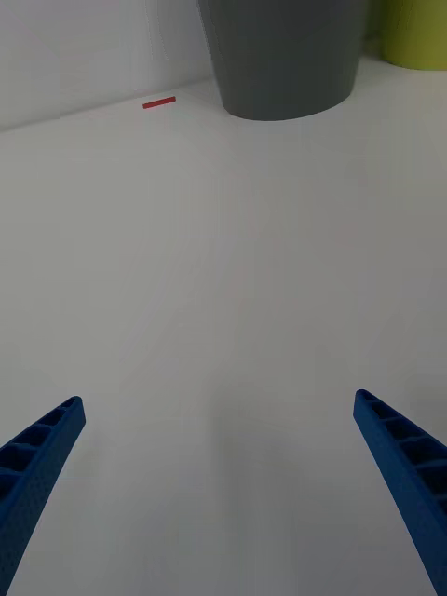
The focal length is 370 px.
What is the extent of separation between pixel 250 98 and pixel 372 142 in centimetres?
14.0

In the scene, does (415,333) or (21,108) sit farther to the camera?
(21,108)

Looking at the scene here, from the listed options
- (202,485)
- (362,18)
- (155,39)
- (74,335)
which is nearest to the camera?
(202,485)

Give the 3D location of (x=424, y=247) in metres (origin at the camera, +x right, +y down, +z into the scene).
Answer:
(0.133, -0.035, 0.239)

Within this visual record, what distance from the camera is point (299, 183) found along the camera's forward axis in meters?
0.311

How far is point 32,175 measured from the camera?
413 millimetres

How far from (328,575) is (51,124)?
0.583 meters

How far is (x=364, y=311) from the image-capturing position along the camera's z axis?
21.4cm

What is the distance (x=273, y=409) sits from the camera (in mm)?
184

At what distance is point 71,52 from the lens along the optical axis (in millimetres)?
472

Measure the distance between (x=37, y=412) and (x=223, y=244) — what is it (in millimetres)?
165

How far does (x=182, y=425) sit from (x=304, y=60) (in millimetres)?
354

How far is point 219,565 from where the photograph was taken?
145 mm

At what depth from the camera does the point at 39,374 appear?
0.223 m

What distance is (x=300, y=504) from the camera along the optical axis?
155mm

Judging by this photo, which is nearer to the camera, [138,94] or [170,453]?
[170,453]

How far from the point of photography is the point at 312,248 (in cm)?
25.6

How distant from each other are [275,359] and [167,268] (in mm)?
110

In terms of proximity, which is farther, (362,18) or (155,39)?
(155,39)

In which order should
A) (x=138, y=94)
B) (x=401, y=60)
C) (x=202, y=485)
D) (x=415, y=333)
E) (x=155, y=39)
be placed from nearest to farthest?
(x=202, y=485) → (x=415, y=333) → (x=401, y=60) → (x=155, y=39) → (x=138, y=94)

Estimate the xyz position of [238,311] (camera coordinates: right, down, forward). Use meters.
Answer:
(0.010, 0.007, 0.230)

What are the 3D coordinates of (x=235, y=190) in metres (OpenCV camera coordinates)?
(0.011, -0.096, 0.321)

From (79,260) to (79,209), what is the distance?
0.258 feet
